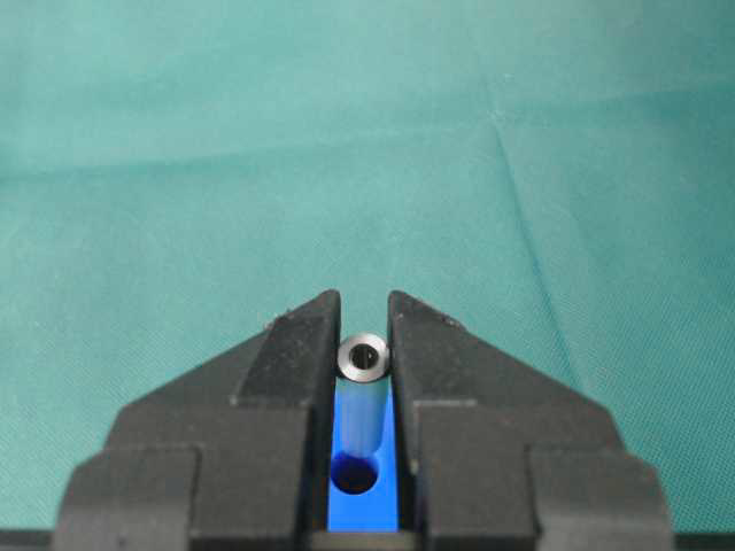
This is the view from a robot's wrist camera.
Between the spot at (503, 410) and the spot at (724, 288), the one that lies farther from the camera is the spot at (724, 288).
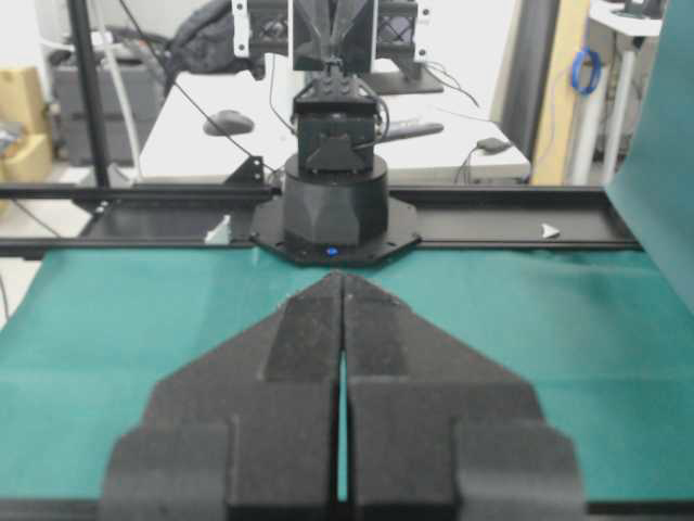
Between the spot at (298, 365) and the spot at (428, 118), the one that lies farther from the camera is the spot at (428, 118).
